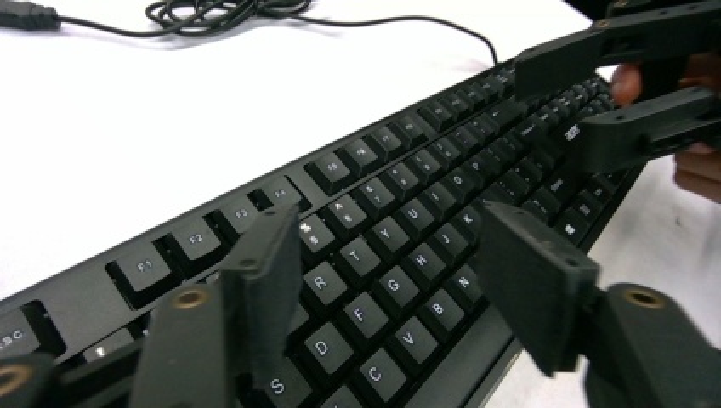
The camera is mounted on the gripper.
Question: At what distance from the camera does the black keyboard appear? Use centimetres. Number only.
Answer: 14.4

